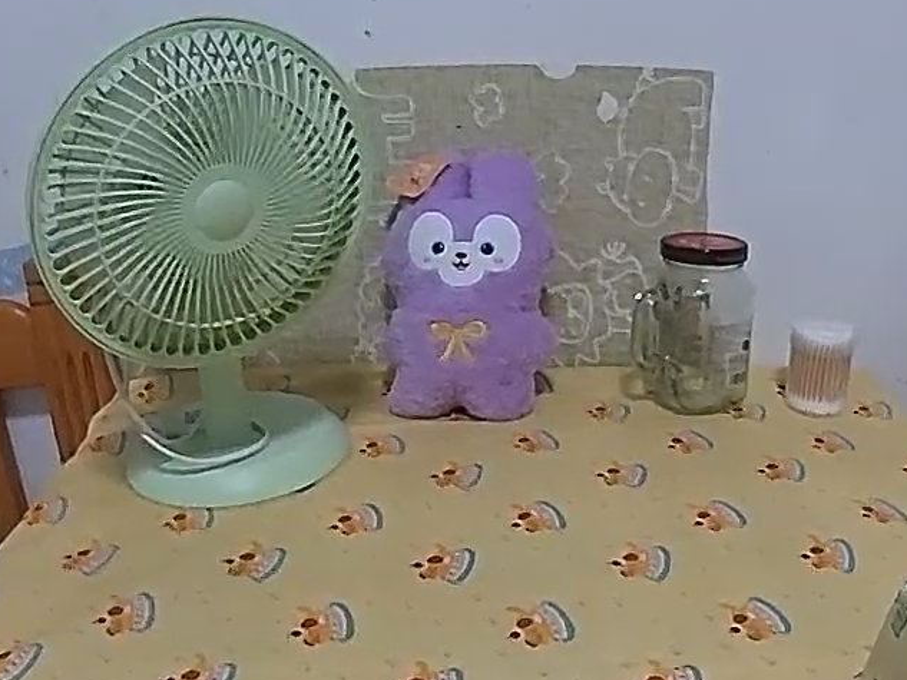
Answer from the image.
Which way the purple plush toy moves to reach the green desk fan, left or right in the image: left.
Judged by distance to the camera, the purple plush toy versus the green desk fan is farther.
